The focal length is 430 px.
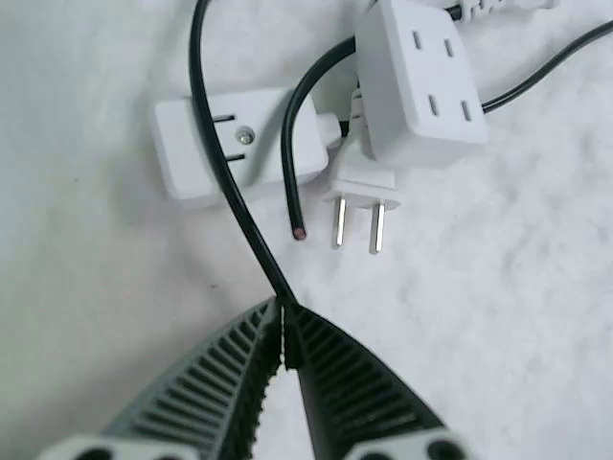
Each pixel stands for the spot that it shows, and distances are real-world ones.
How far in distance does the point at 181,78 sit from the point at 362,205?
6.9 cm

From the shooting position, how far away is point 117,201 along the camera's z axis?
0.429ft

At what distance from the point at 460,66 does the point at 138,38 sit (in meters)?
0.10

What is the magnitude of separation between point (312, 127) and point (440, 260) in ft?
0.20

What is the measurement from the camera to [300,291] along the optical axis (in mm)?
134

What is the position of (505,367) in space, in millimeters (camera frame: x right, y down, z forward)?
(68, 46, 142)

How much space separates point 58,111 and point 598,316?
0.611ft

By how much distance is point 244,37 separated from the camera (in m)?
0.14

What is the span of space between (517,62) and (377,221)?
0.259ft

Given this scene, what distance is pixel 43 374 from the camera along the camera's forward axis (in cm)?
12.4

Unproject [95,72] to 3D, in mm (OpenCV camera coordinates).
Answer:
(-62, -47, 134)

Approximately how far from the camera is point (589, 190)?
0.15m

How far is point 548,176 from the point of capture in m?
0.15

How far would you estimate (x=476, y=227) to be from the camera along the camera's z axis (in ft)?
0.48

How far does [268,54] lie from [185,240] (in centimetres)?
6.5

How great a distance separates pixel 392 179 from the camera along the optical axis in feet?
0.43

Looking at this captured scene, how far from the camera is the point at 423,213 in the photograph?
14.3 cm

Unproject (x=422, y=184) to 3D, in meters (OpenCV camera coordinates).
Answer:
(0.042, -0.013, 0.144)
